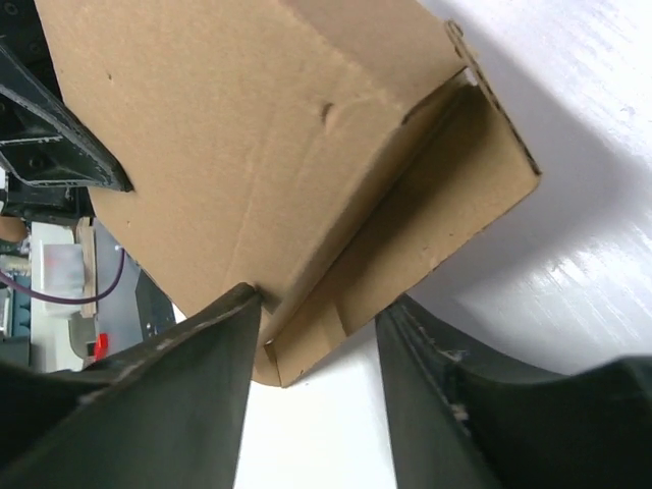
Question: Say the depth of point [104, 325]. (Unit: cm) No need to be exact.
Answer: 81 cm

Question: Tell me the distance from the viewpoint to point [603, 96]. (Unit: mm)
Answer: 105 mm

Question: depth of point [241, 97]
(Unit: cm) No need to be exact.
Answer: 10 cm

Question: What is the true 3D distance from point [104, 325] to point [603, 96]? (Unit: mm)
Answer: 899 mm

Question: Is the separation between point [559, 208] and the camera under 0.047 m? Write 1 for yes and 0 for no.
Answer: 0

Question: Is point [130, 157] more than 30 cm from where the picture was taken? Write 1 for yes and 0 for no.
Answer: 0

